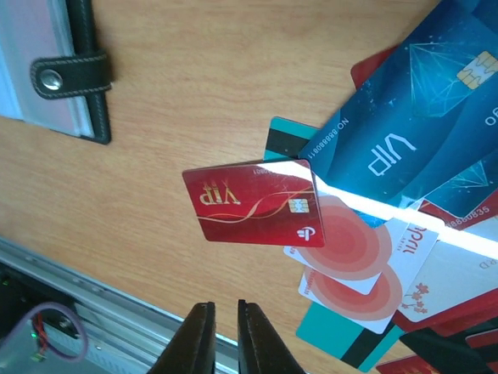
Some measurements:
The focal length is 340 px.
[request] Which sideways nudge to the blue credit card at (419, 121) is the risky one with the red VIP card at (263, 203) nearby, right or left from the camera's view?
[reply] left
[request] If the picture were gradually cropped from its right side, which of the red VIP card at (263, 203) or the blue credit card at (419, 121) would survive longer?
[reply] the red VIP card
[request] Is `depth(the blue credit card at (419, 121)) - depth(the red VIP card at (263, 203))` negative or positive?
[reply] negative
